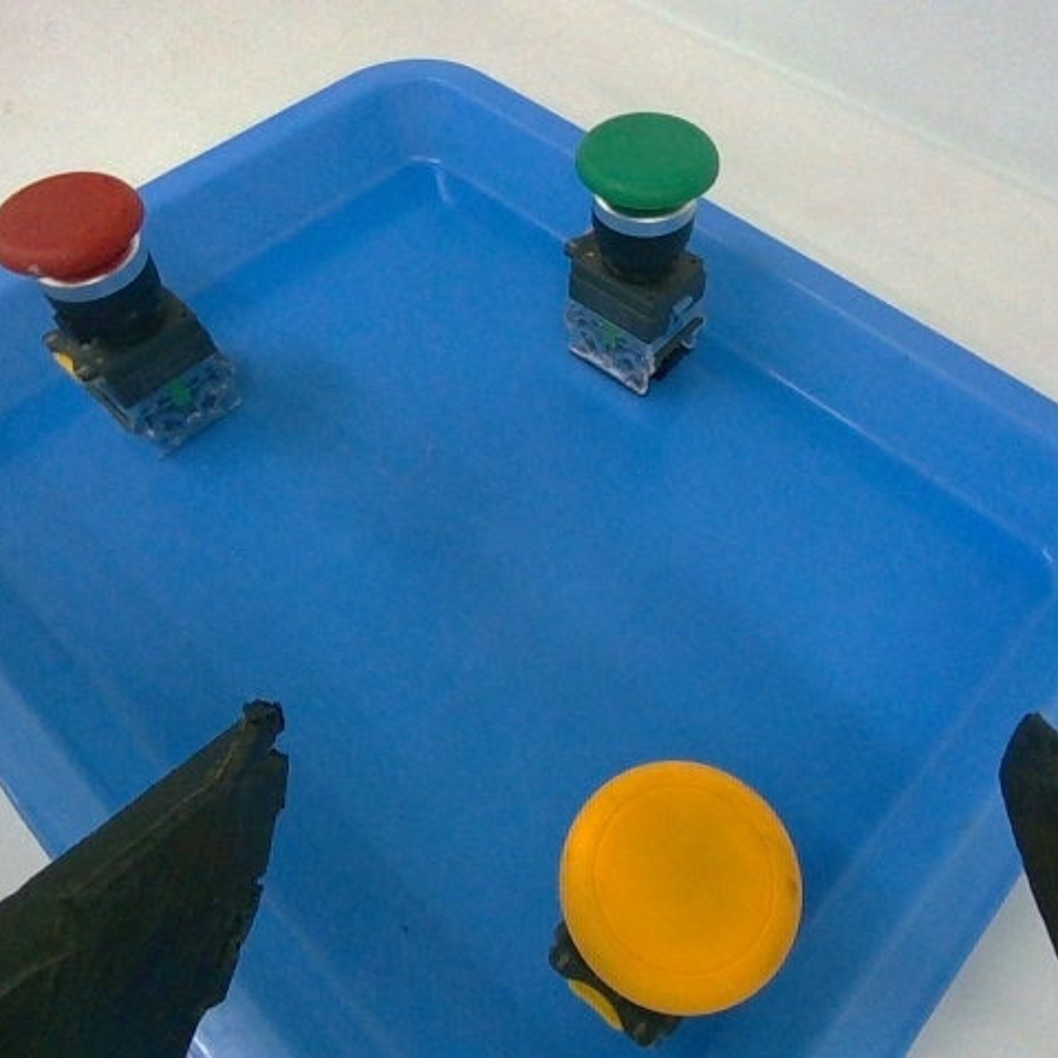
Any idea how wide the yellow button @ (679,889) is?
0.038 meters

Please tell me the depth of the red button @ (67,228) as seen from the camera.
0.218 meters

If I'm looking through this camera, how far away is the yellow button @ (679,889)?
0.136 meters

